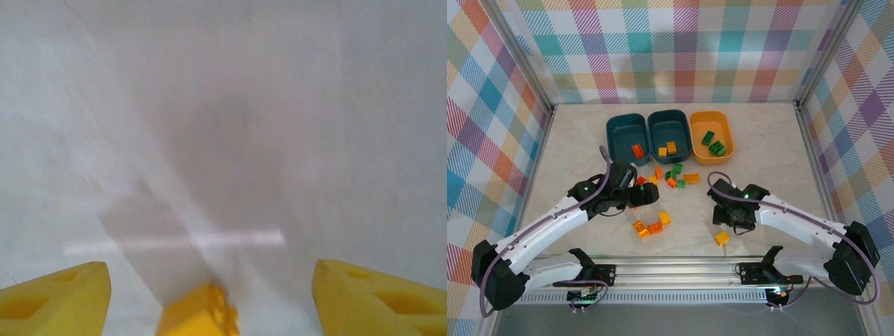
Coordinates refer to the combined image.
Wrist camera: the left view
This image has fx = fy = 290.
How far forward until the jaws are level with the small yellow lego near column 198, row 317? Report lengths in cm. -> around 4.1 centimeters
